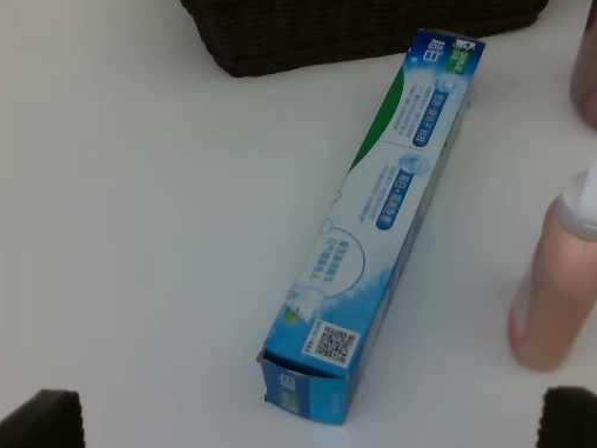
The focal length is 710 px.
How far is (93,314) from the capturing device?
1.293ft

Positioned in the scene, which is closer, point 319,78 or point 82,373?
point 82,373

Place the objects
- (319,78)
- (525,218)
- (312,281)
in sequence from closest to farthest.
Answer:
1. (312,281)
2. (525,218)
3. (319,78)

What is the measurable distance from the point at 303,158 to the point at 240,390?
0.160 metres

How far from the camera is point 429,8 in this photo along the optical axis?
0.479 m

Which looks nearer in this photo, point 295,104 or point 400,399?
point 400,399

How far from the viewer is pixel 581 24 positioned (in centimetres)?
51.9

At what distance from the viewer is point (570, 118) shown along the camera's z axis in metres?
0.466

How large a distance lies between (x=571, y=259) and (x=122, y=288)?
0.239 meters

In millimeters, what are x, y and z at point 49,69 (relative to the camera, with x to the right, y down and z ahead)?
(-177, -110, 513)

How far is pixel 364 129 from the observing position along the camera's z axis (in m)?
0.469

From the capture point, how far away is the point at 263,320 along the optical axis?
0.388 m

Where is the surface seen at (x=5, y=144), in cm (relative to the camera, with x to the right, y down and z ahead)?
(-19.3, -5.2, 47.2)

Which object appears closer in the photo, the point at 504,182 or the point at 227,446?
the point at 227,446

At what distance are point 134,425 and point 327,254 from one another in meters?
0.130

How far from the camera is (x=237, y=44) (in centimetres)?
47.1

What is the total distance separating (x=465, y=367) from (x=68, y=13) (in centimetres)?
39.5

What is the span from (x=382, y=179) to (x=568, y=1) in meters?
0.265

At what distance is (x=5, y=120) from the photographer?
0.484 metres

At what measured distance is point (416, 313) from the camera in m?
0.386

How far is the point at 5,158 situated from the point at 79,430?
385mm

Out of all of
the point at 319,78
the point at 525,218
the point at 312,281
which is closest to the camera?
the point at 312,281

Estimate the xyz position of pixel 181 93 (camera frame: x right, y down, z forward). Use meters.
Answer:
(-0.081, -0.090, 0.494)
